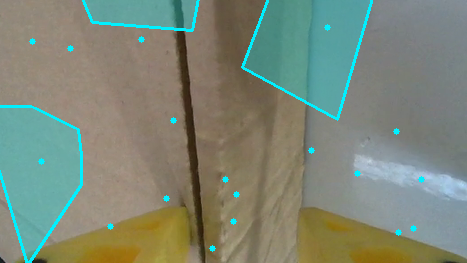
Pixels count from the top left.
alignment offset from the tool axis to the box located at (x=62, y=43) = 52 millimeters to the left; 41 millimeters up.
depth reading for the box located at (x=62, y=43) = 100 millimeters.
